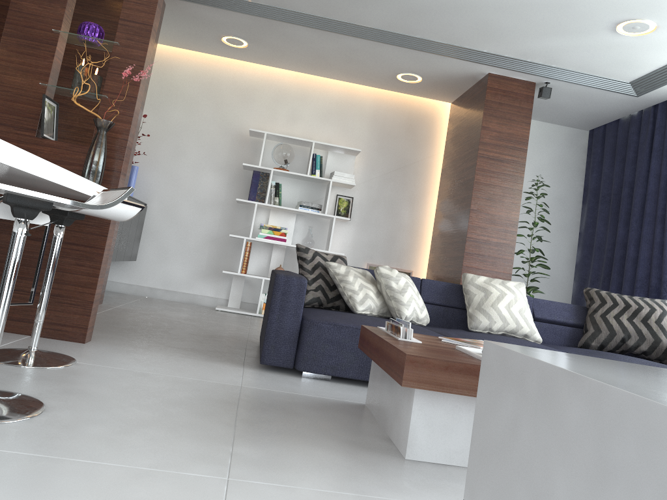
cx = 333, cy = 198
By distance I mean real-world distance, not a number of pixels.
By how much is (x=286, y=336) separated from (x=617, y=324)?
233 cm

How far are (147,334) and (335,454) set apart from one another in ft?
6.65

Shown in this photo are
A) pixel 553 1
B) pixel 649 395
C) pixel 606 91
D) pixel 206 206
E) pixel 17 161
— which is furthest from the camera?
pixel 206 206

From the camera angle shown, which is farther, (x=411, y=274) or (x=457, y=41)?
(x=411, y=274)

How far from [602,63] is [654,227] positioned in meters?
1.58

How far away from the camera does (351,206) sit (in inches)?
240

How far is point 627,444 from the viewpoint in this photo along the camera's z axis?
418 mm

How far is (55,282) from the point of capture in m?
2.87

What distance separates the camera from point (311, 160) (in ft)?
19.0

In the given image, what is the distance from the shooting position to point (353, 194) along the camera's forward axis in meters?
6.13

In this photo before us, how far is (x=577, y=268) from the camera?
6.17 meters

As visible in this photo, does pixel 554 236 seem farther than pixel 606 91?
Yes

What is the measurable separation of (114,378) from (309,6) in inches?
126

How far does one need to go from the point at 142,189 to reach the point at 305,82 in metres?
2.03

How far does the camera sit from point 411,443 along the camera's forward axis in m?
1.86

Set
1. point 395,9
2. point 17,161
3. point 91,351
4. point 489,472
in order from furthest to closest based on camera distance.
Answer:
point 395,9 > point 91,351 > point 17,161 > point 489,472

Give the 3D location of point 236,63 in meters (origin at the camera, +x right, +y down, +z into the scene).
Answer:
(-1.03, -1.44, 6.12)

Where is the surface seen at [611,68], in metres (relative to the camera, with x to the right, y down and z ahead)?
(2.28, -1.07, 4.72)

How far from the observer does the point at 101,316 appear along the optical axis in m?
3.91

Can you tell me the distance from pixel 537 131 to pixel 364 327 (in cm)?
458

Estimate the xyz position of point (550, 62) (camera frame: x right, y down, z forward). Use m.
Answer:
(1.81, -1.13, 4.80)

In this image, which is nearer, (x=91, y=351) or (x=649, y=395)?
(x=649, y=395)

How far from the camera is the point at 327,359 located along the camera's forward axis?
291 cm
